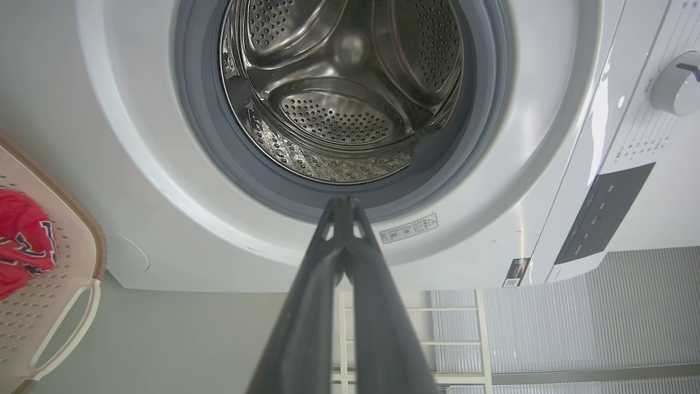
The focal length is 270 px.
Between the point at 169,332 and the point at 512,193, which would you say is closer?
the point at 512,193

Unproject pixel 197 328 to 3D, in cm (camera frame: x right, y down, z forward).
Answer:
(-40.4, 37.0, 70.0)

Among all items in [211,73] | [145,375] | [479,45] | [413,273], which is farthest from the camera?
[145,375]

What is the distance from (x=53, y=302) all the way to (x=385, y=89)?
2.367ft

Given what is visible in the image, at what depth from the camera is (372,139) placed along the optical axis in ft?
2.582

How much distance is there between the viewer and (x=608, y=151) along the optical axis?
0.281 metres

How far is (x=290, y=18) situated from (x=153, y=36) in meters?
0.431

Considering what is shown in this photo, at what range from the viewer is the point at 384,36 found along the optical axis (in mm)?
610

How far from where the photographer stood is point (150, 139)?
322 millimetres

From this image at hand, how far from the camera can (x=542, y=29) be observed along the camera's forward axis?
0.234 meters

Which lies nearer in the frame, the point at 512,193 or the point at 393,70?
the point at 512,193

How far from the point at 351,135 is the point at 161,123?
530 millimetres

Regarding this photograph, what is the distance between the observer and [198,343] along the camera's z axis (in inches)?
27.69

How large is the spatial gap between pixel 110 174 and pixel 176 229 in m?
0.107

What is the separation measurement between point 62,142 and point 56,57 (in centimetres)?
11.0

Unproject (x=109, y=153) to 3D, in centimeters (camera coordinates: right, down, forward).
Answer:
(-29.2, -4.4, 31.5)

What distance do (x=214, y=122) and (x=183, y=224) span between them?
15.8 cm

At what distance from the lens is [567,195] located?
0.312m

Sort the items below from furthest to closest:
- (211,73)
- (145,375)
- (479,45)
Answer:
(145,375)
(211,73)
(479,45)

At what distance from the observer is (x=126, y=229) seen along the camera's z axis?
0.389 m

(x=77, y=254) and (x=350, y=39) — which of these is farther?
(x=350, y=39)

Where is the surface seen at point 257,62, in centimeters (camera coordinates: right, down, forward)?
(-23.3, -32.2, 67.6)

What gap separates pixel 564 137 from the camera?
27.1 cm
